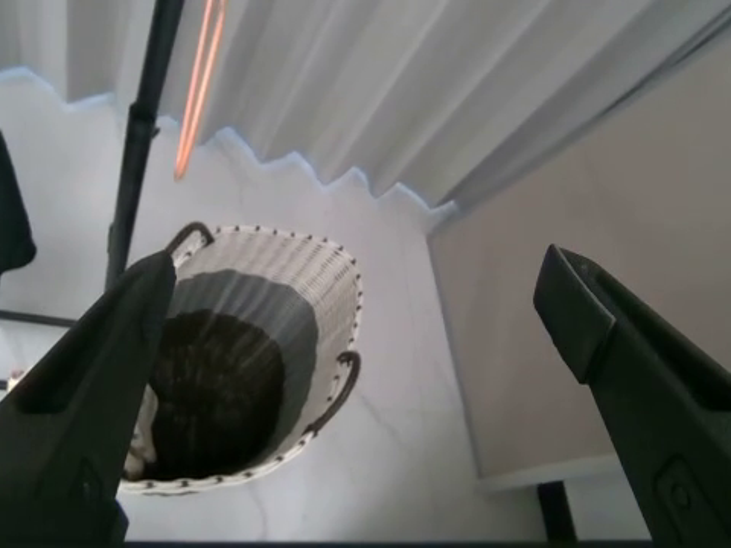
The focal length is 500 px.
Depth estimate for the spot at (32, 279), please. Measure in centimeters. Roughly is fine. ~99 centimeters.
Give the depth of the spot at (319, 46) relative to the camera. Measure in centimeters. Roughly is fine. ~118 centimeters.
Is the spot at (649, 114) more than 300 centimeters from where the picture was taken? No.
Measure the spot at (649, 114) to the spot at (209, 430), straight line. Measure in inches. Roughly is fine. ~47 inches.
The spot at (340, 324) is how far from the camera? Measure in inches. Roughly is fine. ~34 inches.
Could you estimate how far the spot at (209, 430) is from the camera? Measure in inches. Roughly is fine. ~40 inches.
